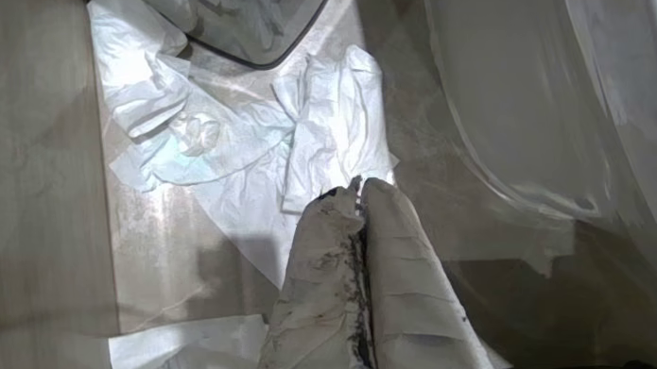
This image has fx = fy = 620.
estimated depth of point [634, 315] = 24.6 in
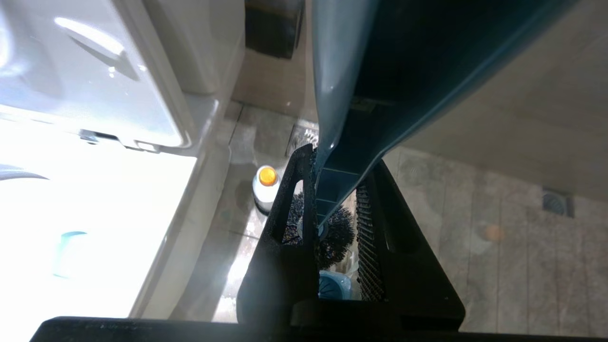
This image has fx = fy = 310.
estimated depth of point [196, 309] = 27.9 in
